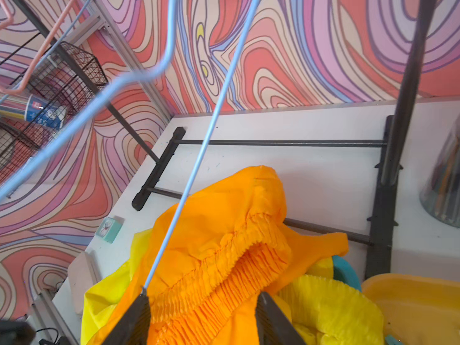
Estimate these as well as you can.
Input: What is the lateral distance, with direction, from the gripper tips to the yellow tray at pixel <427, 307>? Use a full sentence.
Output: The TCP must translate sideways to align with the yellow tray at pixel <427, 307>, by 280 mm right.
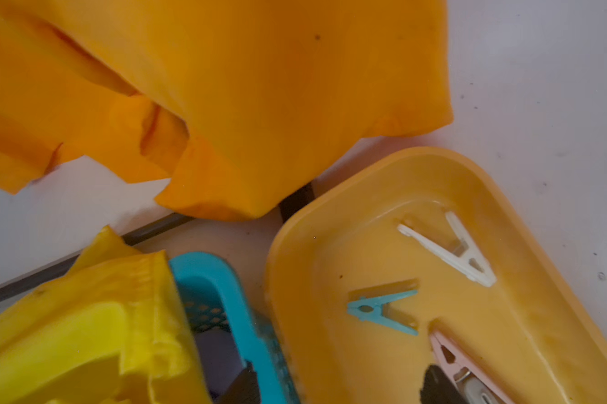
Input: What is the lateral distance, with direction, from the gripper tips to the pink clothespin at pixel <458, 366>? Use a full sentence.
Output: The TCP must translate sideways to align with the pink clothespin at pixel <458, 366>, by 83 mm right.
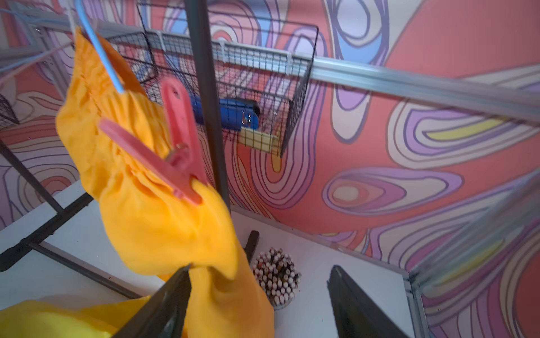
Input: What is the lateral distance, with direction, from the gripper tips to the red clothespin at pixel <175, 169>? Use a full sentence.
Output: The TCP must translate sideways to align with the red clothespin at pixel <175, 169>, by 38 mm left.
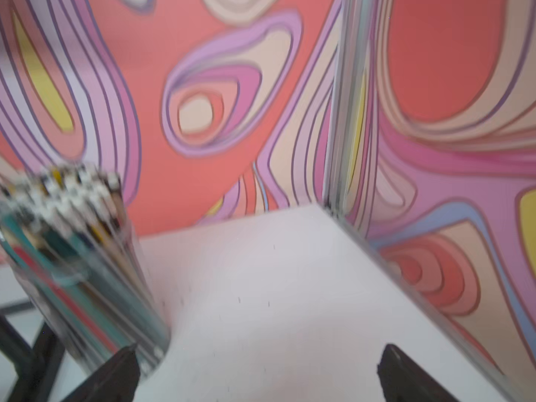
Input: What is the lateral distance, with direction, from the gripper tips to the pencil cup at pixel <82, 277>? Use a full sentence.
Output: The TCP must translate sideways to align with the pencil cup at pixel <82, 277>, by 130 mm left.
